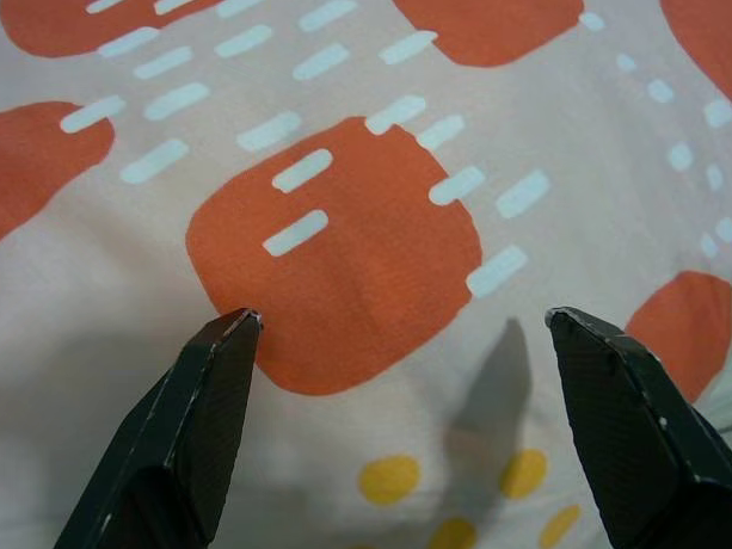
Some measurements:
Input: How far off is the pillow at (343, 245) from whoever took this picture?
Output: 11.8 cm
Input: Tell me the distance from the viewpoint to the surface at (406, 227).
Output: 11.9 cm
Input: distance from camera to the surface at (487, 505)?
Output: 12.3 cm
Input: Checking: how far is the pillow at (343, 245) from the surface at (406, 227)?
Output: 1.6 cm
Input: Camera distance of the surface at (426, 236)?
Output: 12.0 cm
